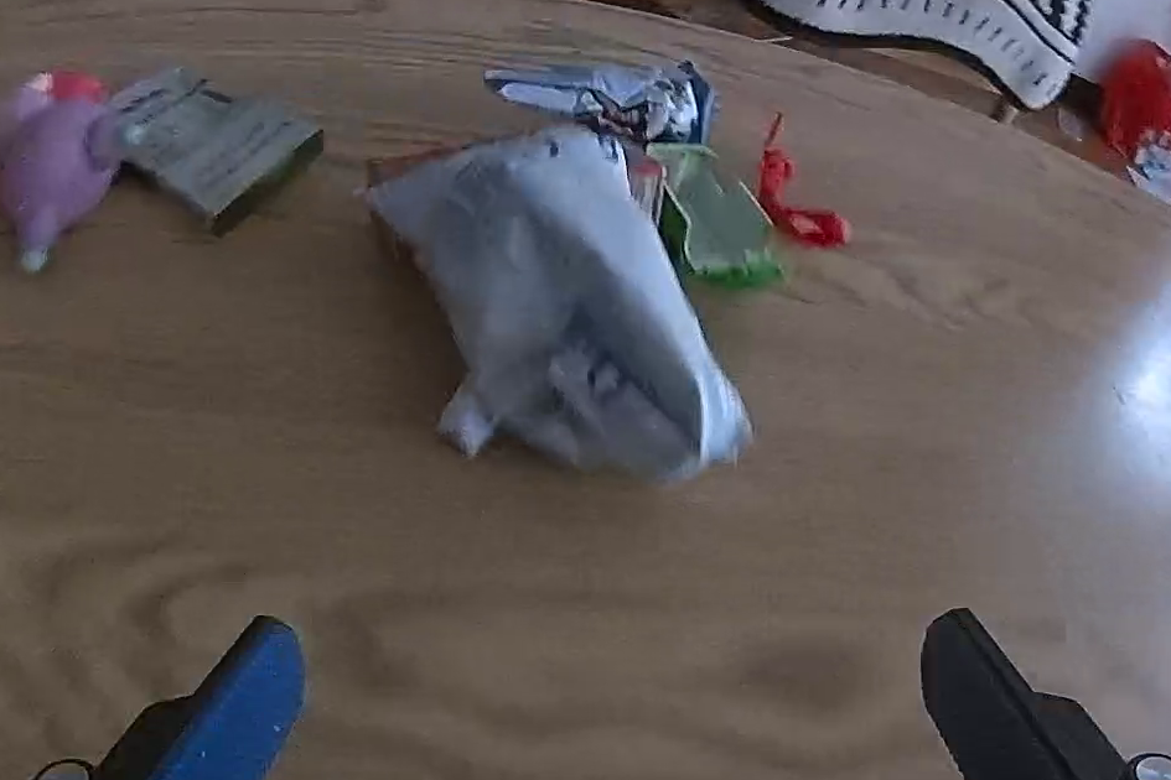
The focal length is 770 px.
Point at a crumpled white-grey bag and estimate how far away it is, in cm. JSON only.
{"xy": [563, 284], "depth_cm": 18.5}
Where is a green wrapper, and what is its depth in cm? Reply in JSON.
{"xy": [719, 221], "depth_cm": 27.0}
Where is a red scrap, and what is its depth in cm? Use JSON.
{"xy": [806, 224], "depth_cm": 30.7}
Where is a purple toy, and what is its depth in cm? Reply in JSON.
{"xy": [48, 165], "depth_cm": 19.6}
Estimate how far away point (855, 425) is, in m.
0.26
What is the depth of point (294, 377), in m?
0.21
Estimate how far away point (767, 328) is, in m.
0.27
